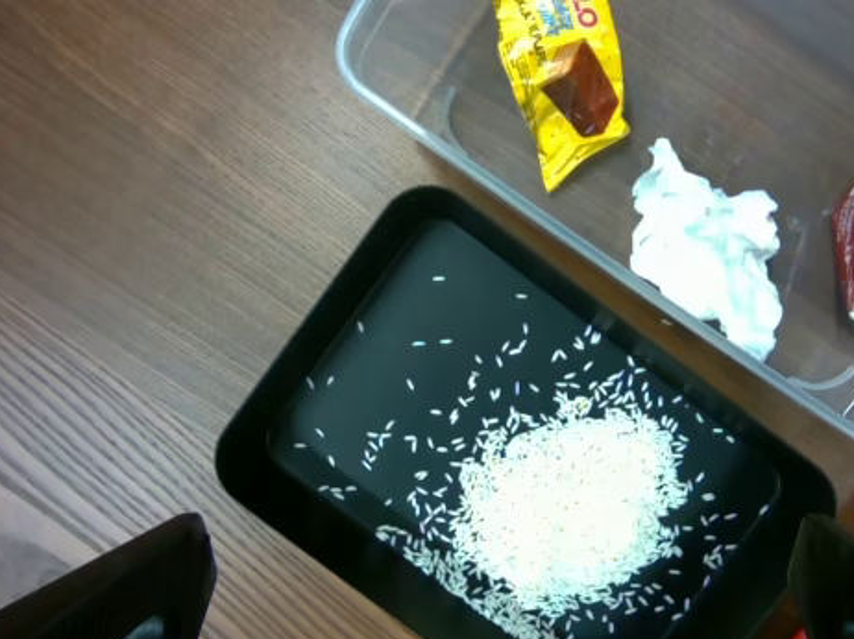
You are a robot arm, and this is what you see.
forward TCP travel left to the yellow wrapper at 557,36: 23.3 cm
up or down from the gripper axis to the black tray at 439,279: down
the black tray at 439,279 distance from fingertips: 24.6 cm
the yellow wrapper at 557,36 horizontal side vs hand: right
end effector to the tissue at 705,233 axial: 21.7 cm
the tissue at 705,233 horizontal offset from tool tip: right by 9.7 cm
